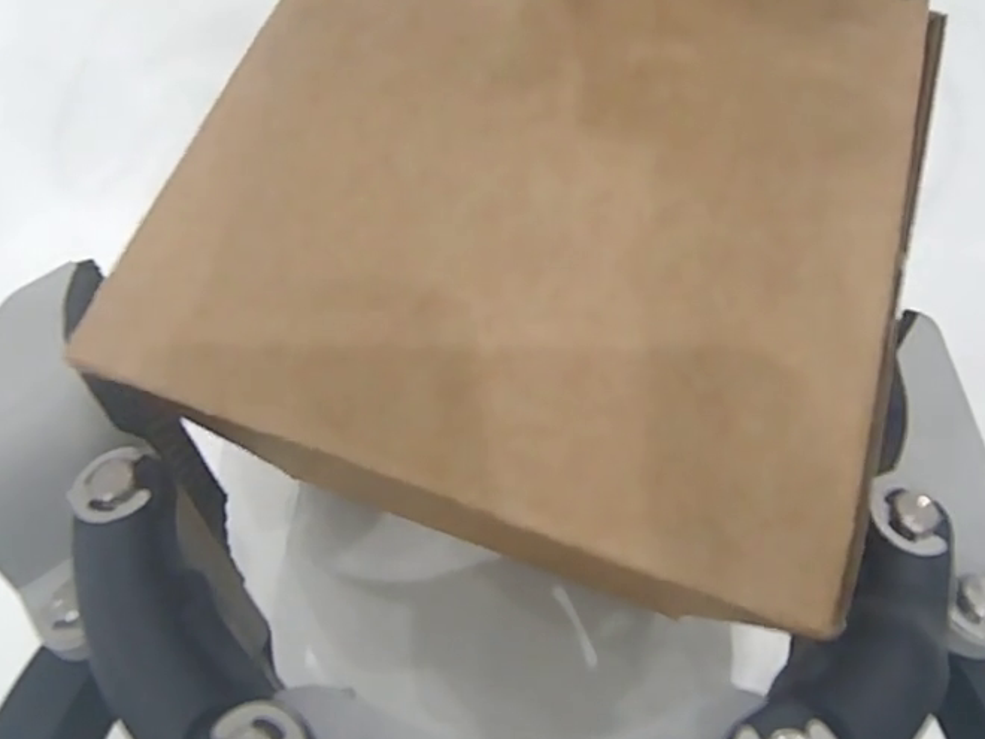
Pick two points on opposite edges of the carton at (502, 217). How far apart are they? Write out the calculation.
Actual size ≈ 8.3 cm
Opposite edges: (200, 127), (891, 335)
Size in pixels = √((891 - 200)² + (335 - 127)²) = 722 px
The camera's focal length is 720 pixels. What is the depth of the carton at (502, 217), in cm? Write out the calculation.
Depth = focal length · actual size / size in pixels = 720 · 8.3 / 722 = 8.3 cm
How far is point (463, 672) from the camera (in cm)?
13.4
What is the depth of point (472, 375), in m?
0.07
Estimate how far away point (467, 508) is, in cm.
6.7
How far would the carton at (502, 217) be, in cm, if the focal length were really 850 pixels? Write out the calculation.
Depth = focal length · actual size / size in pixels = 850 · 8.3 / 722 = 9.8 cm
